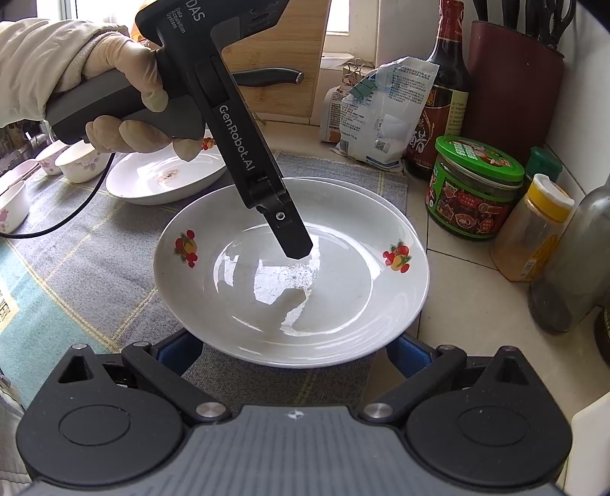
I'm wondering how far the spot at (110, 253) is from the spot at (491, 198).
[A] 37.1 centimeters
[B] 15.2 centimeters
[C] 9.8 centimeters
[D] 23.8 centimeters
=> [A]
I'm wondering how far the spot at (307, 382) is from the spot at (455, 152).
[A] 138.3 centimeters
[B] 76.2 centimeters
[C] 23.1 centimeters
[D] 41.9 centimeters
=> [C]
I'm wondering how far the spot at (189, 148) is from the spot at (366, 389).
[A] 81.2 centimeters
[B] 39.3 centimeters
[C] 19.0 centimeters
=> [C]
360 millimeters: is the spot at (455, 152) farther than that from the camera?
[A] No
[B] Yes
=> [A]
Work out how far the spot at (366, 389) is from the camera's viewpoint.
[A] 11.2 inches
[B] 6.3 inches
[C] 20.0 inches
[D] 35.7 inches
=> [B]
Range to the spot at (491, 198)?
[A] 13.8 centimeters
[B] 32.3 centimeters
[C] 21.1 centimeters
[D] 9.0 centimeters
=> [C]
